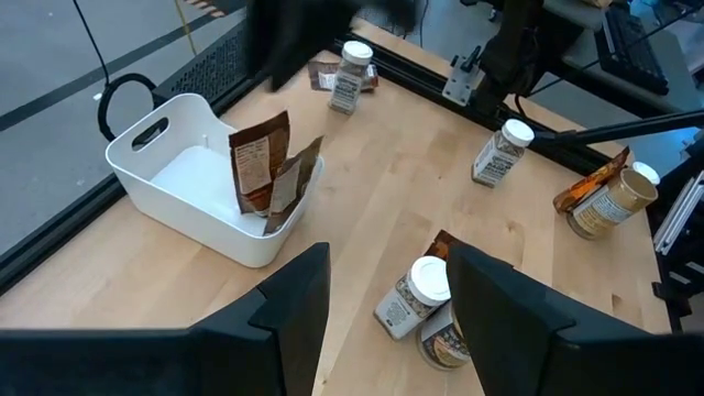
(1) For a robot that picked up the white-topped jar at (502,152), which way would it carry it to reach the dark keyboard at (629,62), left or right in the frame?
Solution: right
(2) In the picture, is the white tray at (174,175) further left or further right than the white-topped jar?
Solution: left
(3) Moving the white-topped jar toward the dark brown packet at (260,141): is that a move to the left or to the right in this view?
Solution: left
(4) Moving the white-topped jar so it sits at the dark brown packet: farther from the camera, or closer to the camera?
Solution: closer
(5) Up or down: where is the white tray at (174,175) in the image relative to the dark keyboard at (629,62)?
Solution: down
(6) Relative to the white-topped jar, is the dark keyboard at (629,62) up or down in the image?
Solution: up
(7) Would you say the white-topped jar is narrower than 2 centimeters? Reply YES or NO.
Solution: NO.
(8) So to get the white-topped jar to the dark keyboard at (629,62), are we moving it closer to the camera or farther from the camera?
Solution: farther
